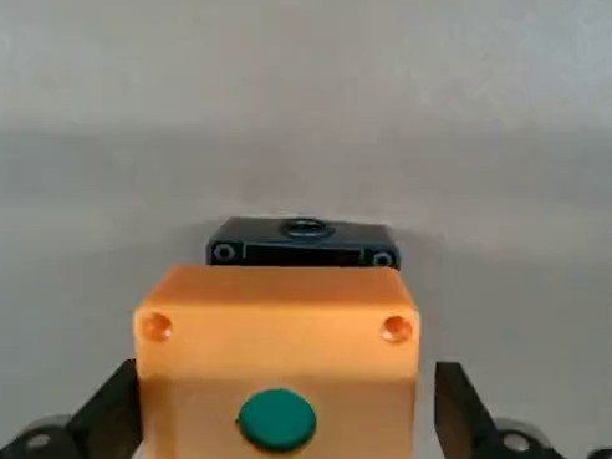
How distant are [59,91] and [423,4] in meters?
0.15

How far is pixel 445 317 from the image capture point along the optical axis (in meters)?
0.21

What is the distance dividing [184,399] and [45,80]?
0.462 feet

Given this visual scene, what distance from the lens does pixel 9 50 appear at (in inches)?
7.47

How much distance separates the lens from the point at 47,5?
0.608 ft

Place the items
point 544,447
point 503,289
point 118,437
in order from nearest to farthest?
point 544,447 → point 118,437 → point 503,289

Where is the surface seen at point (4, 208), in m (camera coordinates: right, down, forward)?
(-0.127, -0.009, 0.206)

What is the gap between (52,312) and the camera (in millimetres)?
217

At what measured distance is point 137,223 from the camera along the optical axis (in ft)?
0.67

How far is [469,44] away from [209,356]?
0.15 metres

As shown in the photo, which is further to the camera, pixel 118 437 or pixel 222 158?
pixel 222 158

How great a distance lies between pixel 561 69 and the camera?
18.4 centimetres

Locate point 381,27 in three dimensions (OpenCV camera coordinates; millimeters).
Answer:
(29, -78, 183)

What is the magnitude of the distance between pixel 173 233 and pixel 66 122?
0.202 feet

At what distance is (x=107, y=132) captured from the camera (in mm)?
196

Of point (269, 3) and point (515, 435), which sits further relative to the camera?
point (269, 3)

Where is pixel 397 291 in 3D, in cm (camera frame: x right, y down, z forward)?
(2.6, 1.7, 13.5)

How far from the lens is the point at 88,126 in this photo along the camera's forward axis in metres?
0.20

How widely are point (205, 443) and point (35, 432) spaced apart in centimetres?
4.7

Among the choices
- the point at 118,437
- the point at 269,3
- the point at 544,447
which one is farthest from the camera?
the point at 269,3

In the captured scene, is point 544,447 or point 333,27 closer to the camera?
point 544,447

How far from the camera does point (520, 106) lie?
0.19 m

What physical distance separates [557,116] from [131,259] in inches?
7.35
